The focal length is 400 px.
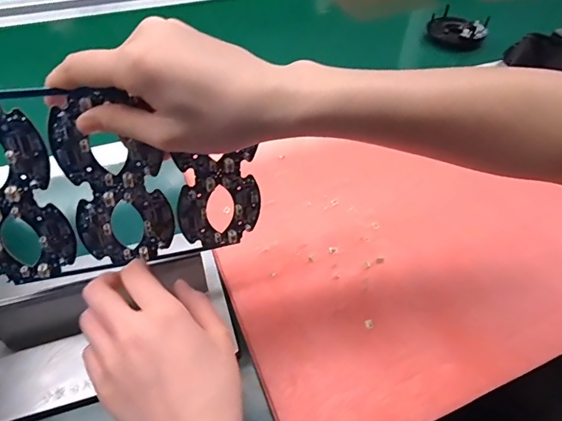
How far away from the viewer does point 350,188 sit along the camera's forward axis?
1.533 ft

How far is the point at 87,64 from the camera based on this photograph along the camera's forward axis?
21.0 centimetres

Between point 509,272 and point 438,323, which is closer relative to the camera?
point 438,323

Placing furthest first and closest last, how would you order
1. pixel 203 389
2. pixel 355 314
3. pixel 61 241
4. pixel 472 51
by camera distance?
pixel 472 51 > pixel 355 314 > pixel 61 241 > pixel 203 389

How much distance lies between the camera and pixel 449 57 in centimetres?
78.1

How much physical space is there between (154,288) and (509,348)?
1.019ft

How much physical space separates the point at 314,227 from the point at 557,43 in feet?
1.65

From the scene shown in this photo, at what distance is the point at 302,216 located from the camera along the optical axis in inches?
17.28

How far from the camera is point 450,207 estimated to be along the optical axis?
45.5cm

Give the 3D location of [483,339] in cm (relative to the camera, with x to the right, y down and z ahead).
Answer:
(18.3, 11.8, 36.0)

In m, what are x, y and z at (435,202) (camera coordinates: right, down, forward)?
(0.175, -0.008, 0.459)

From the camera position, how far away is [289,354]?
33.7 cm

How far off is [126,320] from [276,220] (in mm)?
215

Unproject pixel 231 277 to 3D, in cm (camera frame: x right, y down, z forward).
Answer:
(-4.8, 6.6, 38.6)

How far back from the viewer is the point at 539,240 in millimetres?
433

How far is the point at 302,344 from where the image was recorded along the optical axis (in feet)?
1.13

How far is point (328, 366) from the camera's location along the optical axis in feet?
1.09

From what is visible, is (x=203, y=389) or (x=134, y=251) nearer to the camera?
(x=203, y=389)

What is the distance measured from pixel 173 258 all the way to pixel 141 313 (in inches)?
3.32

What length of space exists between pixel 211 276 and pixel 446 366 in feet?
0.74

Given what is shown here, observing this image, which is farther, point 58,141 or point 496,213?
point 496,213

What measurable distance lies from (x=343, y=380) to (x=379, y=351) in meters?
0.04

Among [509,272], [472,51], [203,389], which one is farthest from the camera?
[472,51]
